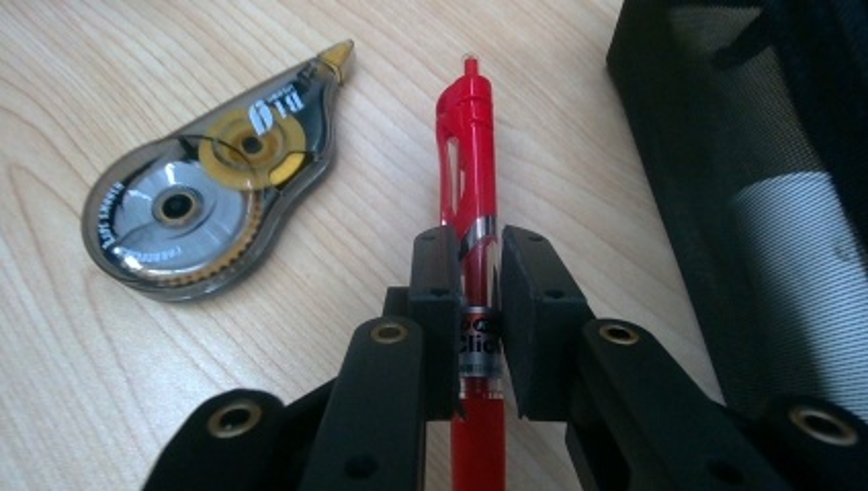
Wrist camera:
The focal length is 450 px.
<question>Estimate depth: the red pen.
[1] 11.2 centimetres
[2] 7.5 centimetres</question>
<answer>[1] 11.2 centimetres</answer>
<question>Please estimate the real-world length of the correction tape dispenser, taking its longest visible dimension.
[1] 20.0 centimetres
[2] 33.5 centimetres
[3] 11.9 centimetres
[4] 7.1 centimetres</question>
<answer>[4] 7.1 centimetres</answer>
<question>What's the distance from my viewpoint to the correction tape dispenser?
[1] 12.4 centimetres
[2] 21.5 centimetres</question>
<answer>[1] 12.4 centimetres</answer>
